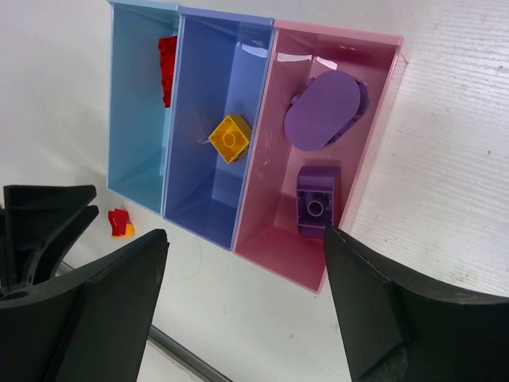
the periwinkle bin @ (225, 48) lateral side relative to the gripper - Left.
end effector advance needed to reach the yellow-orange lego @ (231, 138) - 13 centimetres.
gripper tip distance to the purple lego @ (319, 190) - 11 centimetres.
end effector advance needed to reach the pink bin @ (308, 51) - 15 centimetres.
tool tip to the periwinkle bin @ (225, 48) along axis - 19 centimetres.
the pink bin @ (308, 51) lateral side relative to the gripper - Right.
